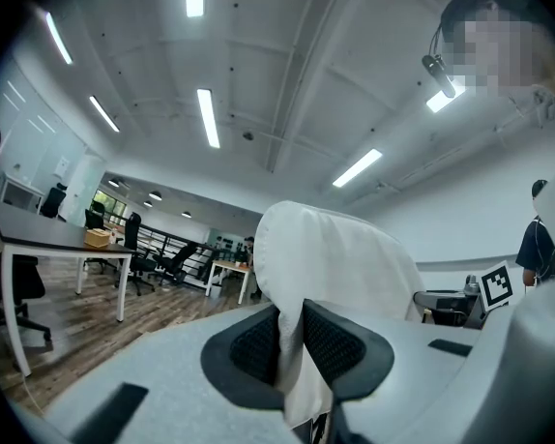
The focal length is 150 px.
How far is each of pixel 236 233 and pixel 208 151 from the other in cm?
242.2

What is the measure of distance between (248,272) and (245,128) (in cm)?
227.6

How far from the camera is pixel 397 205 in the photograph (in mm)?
2149

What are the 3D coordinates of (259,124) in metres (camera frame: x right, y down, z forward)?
(-0.280, -1.484, 1.995)

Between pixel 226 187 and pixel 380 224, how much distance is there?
3.044m

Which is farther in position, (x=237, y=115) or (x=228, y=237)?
(x=228, y=237)

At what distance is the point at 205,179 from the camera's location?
8.675 ft

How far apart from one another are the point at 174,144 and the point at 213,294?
3113 mm

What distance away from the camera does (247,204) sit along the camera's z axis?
271.3cm

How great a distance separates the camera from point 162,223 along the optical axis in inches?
149.68

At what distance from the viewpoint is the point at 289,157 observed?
8.298 ft

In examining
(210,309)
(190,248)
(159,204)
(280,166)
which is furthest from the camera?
(159,204)

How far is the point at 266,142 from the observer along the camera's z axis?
2.352 metres

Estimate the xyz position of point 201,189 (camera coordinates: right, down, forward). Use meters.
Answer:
(-1.438, -0.632, 2.590)

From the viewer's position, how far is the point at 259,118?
189.2cm

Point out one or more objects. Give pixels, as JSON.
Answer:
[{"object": "cushion", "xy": [333, 270]}]

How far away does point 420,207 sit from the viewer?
1724mm

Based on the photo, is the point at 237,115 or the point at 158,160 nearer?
the point at 237,115
